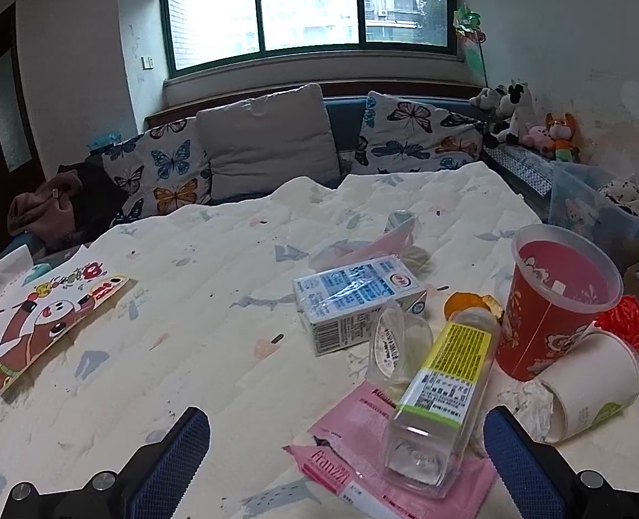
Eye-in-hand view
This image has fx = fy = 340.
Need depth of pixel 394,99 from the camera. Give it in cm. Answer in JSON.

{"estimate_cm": 144.6}

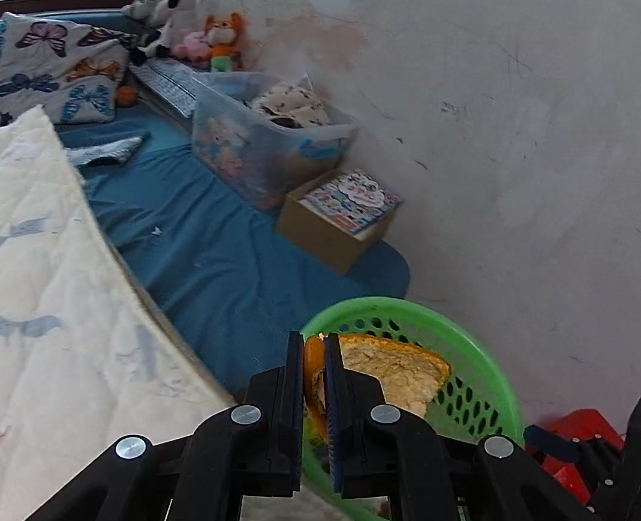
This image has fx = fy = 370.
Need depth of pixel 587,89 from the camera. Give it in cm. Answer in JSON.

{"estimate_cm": 57.8}

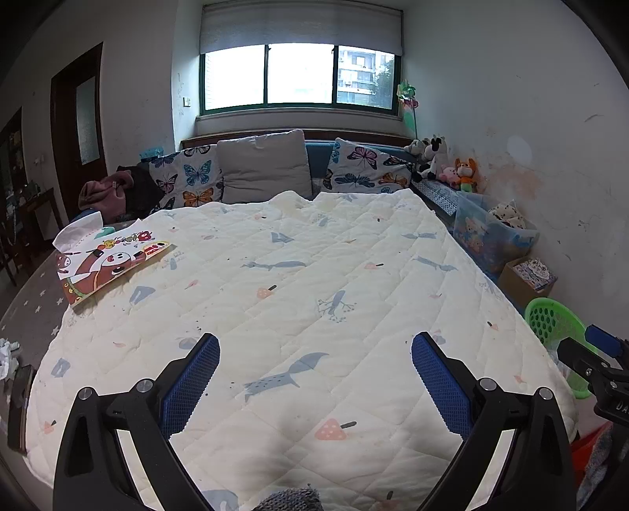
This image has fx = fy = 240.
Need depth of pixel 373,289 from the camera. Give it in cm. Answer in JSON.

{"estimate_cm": 34.0}

